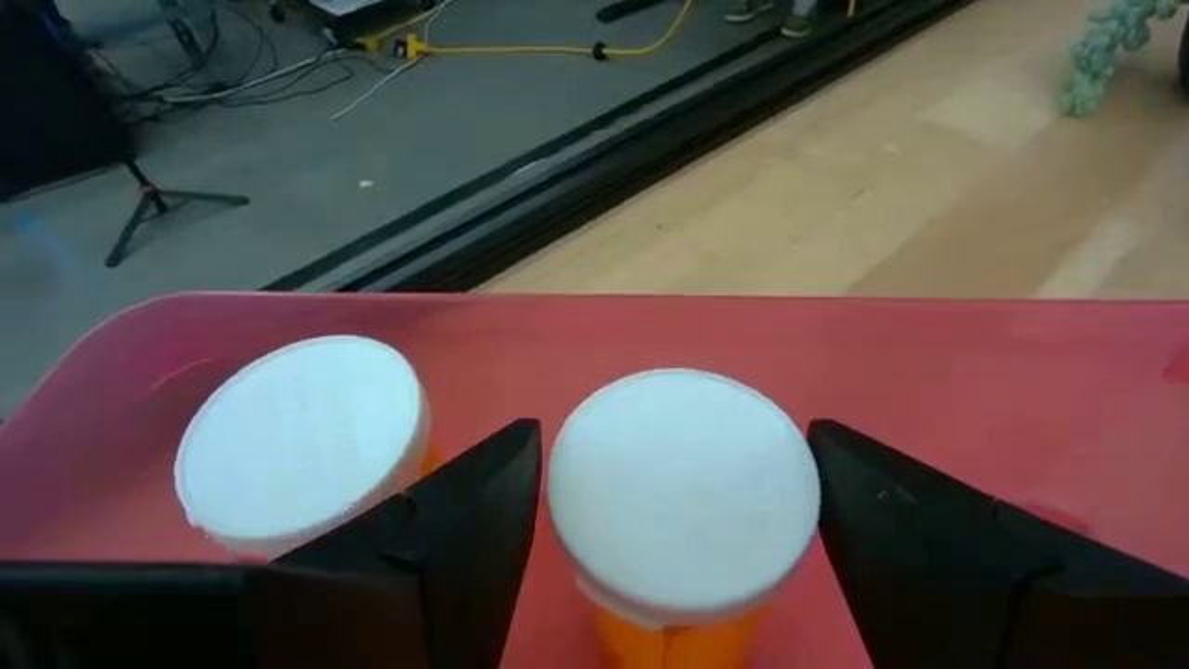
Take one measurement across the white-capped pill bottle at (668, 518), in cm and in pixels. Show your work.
Actual size ≈ 4.1 cm
Edge pixels: (550, 518), (818, 518)
Apparent size = 818 - 550 = 268 px
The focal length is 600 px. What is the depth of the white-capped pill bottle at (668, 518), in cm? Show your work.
Depth = focal length × actual size / apparent size = 600 × 4.1 / 268 = 9.2 cm
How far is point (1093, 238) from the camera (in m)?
0.229
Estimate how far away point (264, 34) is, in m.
2.522
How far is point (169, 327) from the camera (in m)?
0.140
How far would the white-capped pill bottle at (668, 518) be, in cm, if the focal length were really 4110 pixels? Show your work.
Depth = focal length × actual size / apparent size = 4110 × 4.1 / 268 = 62.9 cm
